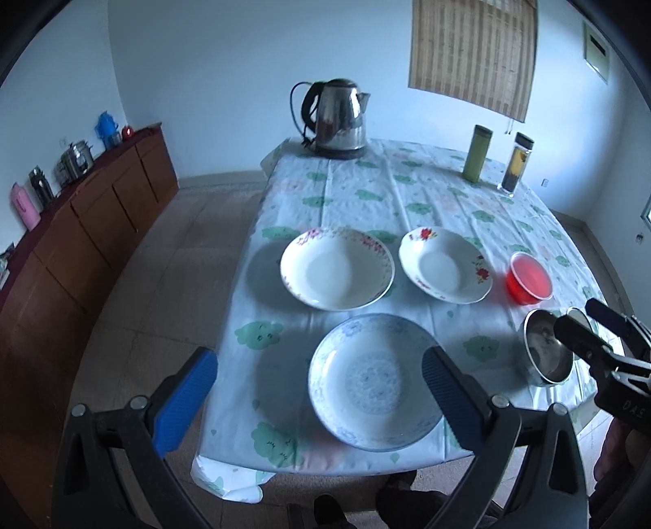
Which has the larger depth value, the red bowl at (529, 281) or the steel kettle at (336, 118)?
The steel kettle
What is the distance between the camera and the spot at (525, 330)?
Approximately 25.8 cm
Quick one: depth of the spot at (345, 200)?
Approximately 53.8 cm
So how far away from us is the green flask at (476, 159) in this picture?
Approximately 58.1 cm
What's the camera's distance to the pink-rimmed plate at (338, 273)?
Approximately 40.1 cm
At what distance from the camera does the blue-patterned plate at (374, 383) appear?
Approximately 28.4 cm
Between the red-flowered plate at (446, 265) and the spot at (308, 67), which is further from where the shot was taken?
The spot at (308, 67)
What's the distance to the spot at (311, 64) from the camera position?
Approximately 133.5 cm
